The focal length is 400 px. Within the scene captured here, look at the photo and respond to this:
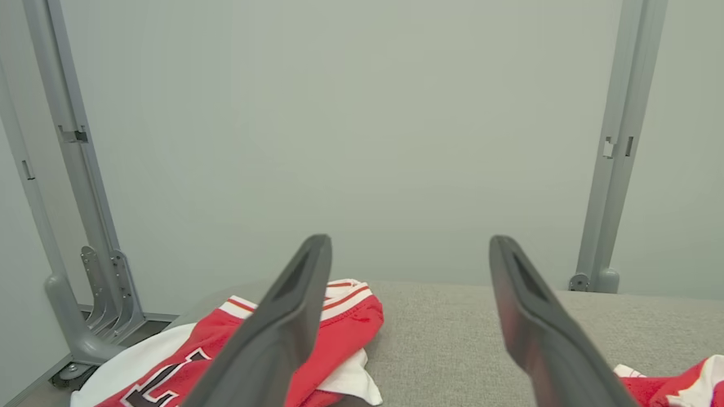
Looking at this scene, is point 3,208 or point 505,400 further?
point 3,208

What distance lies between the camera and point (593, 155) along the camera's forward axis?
65.2 cm

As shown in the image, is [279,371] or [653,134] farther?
[653,134]

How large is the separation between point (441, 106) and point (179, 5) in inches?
18.62

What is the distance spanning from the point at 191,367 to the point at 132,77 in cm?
68.5

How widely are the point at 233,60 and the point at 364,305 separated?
54.6cm

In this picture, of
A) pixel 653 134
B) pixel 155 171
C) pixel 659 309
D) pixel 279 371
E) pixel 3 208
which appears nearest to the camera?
pixel 279 371

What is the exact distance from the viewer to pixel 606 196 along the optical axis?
2.219 ft

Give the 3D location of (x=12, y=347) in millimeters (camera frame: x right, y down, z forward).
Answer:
(-603, 250, 700)

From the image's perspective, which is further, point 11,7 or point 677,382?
point 11,7

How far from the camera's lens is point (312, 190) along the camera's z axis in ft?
2.529

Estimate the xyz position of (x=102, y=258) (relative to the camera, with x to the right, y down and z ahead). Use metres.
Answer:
(-0.568, 0.121, 0.906)

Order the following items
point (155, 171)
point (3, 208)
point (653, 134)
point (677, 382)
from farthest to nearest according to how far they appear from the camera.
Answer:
1. point (155, 171)
2. point (3, 208)
3. point (653, 134)
4. point (677, 382)

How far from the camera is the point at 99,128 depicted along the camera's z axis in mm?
814

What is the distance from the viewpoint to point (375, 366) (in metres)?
0.332

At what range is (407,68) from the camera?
0.670 metres

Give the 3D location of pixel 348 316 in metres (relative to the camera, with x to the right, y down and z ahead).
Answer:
(-0.012, 0.101, 0.349)

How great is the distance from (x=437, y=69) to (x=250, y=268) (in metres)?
0.542

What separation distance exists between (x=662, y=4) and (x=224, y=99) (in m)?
0.734

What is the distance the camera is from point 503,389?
0.294 m

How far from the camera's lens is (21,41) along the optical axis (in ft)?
2.418

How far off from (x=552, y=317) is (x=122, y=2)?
87.0cm

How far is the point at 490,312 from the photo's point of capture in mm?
399
